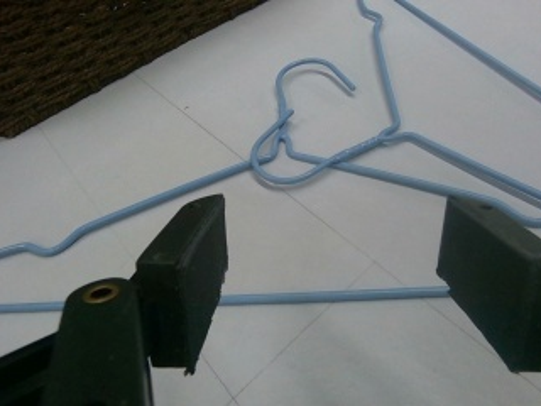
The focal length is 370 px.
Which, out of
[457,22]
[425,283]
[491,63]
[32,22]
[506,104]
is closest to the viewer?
[425,283]

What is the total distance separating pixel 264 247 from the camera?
0.669 feet

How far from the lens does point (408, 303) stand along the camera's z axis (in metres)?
0.17

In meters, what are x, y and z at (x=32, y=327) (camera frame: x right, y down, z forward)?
(-0.124, 0.065, 0.203)

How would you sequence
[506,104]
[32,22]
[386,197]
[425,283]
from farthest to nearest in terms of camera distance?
[32,22] > [506,104] > [386,197] > [425,283]

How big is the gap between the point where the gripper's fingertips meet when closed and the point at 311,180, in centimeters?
11.9

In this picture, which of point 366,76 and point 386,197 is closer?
point 386,197

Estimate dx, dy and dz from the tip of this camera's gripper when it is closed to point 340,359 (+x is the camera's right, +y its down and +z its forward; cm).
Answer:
(1.3, 6.3, 4.9)

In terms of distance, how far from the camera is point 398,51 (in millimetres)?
293

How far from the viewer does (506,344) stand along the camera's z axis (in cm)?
7.1

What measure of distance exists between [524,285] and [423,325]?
0.11 m

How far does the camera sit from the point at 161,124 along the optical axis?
29.0 centimetres

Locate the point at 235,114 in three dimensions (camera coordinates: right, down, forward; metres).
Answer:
(-0.026, -0.067, 0.282)

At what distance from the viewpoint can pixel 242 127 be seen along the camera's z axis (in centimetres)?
27.0

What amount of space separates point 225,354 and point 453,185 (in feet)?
0.50

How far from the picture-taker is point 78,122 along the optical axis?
0.31 metres

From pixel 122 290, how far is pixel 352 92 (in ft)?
0.80

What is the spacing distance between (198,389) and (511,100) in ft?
0.85

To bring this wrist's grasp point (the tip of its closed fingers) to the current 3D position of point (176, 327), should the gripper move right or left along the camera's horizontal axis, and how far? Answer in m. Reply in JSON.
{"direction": "left", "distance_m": 0.036}

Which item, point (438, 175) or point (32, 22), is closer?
point (438, 175)

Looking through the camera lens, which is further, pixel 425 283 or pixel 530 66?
pixel 530 66

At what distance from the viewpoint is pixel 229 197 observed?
0.762 ft

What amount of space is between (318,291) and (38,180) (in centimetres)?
22.1

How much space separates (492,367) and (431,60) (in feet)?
0.75

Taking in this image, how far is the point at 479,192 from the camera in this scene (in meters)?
0.20

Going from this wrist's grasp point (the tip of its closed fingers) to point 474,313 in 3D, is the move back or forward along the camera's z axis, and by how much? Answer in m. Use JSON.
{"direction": "back", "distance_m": 0.030}

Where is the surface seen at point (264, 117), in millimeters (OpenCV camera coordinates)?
(-4, -63, 273)
